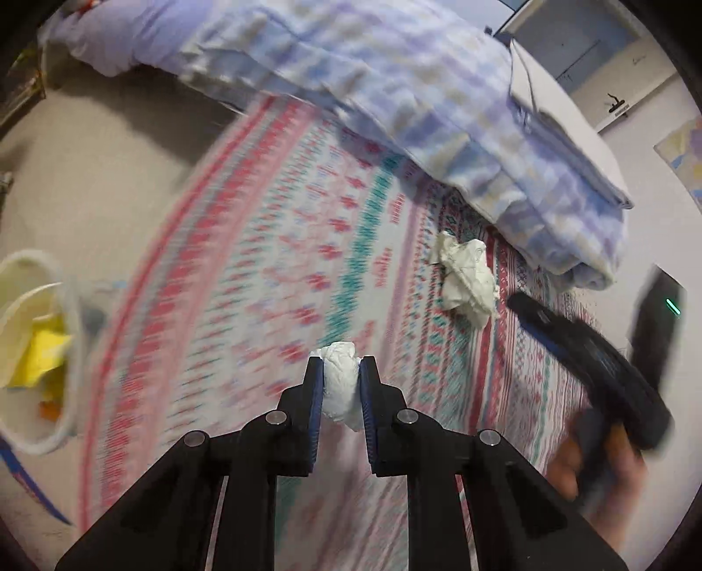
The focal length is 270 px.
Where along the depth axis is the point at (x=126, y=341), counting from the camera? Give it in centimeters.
About 12.4 cm from the camera.

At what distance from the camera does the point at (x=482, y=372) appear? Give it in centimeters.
That's 22.0 cm.

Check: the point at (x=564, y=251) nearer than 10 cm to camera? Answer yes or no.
no

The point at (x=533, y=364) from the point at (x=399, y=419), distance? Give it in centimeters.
I get 28.0 cm.

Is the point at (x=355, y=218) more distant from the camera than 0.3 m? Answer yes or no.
no

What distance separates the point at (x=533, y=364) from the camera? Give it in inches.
I'd say 10.1 in.

